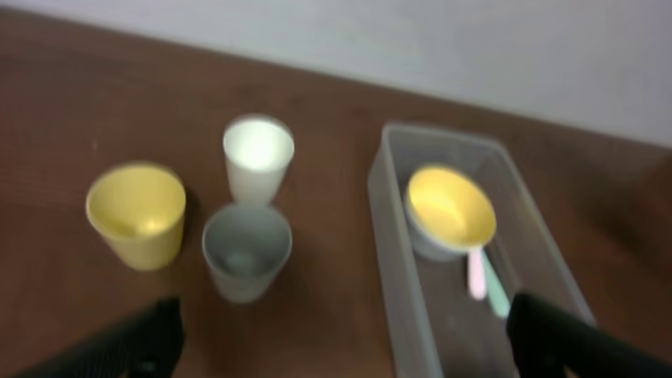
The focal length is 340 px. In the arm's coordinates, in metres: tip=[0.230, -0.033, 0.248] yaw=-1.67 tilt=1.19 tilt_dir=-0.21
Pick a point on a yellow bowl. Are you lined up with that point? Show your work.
Yellow bowl: pixel (137, 198)
Going straight down, the gripper lands: below the picture
Offset right in the picture ≈ -0.142 m
Offset up in the picture ≈ 0.171 m
Picture right, in the arm's axes = (cos(yaw), sin(yaw)) = (cos(-1.67), sin(-1.67)) = (-0.099, -0.995)
Picture up, in the arm's axes = (-sin(yaw), cos(yaw)) = (0.995, -0.099)
Move = offset right × picture right + offset up × picture up = -0.142 × (-0.099, -0.995) + 0.171 × (0.995, -0.099) = (0.184, 0.124) m
New position = tip + move = (0.230, -0.033) + (0.184, 0.124) = (0.414, 0.091) m
Length of the move = √(0.184² + 0.124²) = 0.222 m
Lined up (within 0.02 m)? 0.222 ≥ 0.02, so no
